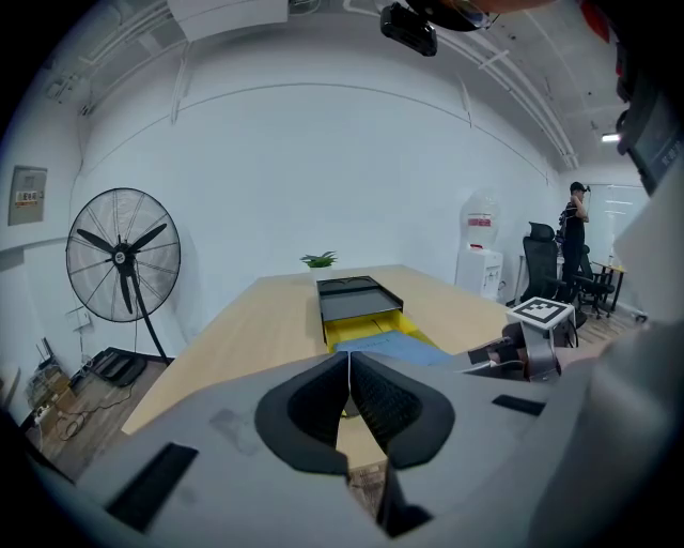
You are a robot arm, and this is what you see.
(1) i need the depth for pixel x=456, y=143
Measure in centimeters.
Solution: 101.4cm
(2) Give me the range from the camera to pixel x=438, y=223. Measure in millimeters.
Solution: 1145mm
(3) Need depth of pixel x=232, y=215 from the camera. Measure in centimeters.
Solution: 84.6cm
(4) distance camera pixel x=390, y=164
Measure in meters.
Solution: 0.965m
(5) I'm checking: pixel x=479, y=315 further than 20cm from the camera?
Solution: yes
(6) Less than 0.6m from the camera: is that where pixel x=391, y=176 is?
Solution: no
